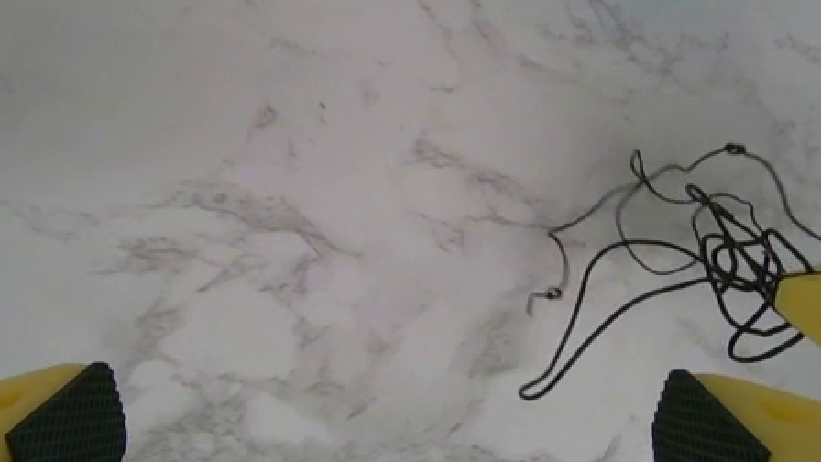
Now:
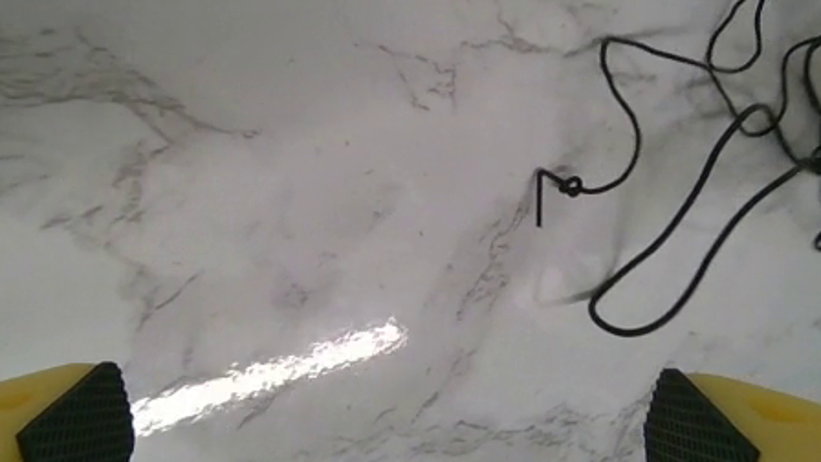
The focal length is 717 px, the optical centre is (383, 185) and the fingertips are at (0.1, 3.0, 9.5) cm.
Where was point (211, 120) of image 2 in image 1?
[339, 246]
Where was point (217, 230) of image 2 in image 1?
[339, 303]
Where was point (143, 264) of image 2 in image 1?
[304, 317]
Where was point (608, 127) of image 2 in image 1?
[556, 270]
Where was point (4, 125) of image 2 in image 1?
[249, 239]
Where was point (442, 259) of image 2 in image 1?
[459, 338]
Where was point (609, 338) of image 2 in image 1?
[570, 409]
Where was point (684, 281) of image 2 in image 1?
[616, 376]
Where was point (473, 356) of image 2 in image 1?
[481, 403]
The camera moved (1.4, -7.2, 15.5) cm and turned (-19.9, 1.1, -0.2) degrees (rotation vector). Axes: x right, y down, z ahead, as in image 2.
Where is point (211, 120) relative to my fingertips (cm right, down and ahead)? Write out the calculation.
Same point in image 1: (339, 246)
Lens distortion: small
Corrected for the turn = (339, 246) rotated by (19.9, -1.1, 0.2) degrees = (324, -8)
Disparity in y = -8 - 120 = -128 px
Pixels from centre = -8 - 185 = -193 px
Depth = (focal length * move down - pixels from centre * move ahead) / disparity = (717 * (-7.2) - (-193) * 15.5) / (-128) = (-5162.4 - (-2991.5)) / (-128) = -2170.9 / (-128) = 17.0 cm
Right of the camera = (x - centre x) * depth / focal length = (211 - 383) * 17.0 / 717 = -4.1 cm
Down from the camera = (y - centre y) * depth / focal length = (120 - 185) * 17.0 / 717 = -1.5 cm
From the fingertips = (right, down, depth) - fingertips = (-4.1, -1.5, 17.0) - (0.1, 3.0, 9.5) = (-4.2, -4.5, 7.5) cm
Between the fingers? no
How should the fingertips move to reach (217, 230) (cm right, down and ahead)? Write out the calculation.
Same point in image 1: (339, 303)
Lens distortion: small
Corrected for the turn = (339, 303) rotated by (19.9, -1.1, 0.2) degrees = (325, 51)
Disparity in y = 51 - 230 = -179 px
Pixels from centre = 51 - 185 = -134 px
Depth = (focal length * move down - pixels from centre * move ahead) / disparity = (717 * (-7.2) - (-134) * 15.5) / (-179) = (-5162.4 - (-2077)) / (-179) = -3085.4 / (-179) = 17.2 cm
Right of the camera = (x - centre x) * depth / focal length = (217 - 383) * 17.2 / 717 = -4.0 cm
Down from the camera = (y - centre y) * depth / focal length = (230 - 185) * 17.2 / 717 = 1.1 cm
From the fingertips = (right, down, depth) - fingertips = (-4.0, 1.1, 17.2) - (0.1, 3.0, 9.5) = (-4.1, -1.9, 7.7) cm
Between the fingers? no
